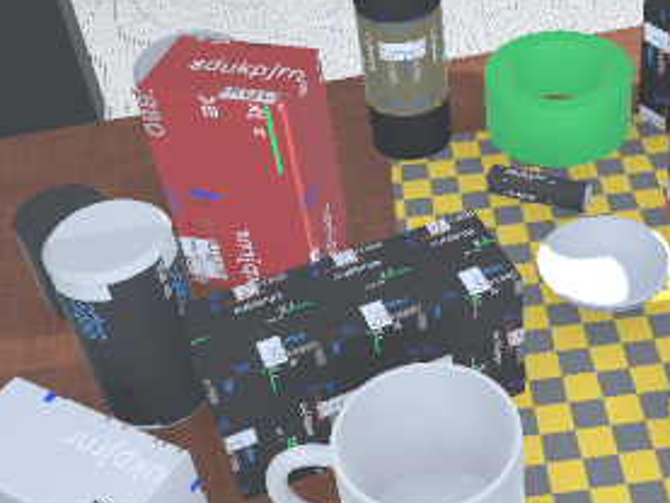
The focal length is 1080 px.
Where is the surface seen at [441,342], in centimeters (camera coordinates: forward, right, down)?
(56.2, 5.6, 4.8)

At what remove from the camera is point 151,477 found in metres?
0.540

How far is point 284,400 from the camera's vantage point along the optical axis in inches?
21.61

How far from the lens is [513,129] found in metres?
0.760

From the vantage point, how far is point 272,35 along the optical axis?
7.882 ft

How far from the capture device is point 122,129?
86.9 cm

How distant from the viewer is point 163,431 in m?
0.633

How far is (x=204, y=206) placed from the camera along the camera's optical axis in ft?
2.203

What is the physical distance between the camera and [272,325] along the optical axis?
1.807 feet

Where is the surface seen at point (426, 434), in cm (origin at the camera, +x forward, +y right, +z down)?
(55.8, 4.8, 9.5)

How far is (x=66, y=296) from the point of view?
569 mm
